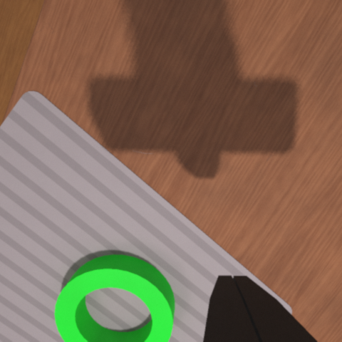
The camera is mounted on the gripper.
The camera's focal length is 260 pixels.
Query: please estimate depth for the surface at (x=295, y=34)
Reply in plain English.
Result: It's about 20 cm away.
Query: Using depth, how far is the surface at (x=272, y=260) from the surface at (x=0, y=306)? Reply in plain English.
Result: The distance is about 30 cm.
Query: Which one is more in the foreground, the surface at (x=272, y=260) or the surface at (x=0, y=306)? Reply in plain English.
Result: It looks like the surface at (x=272, y=260) is nearer.
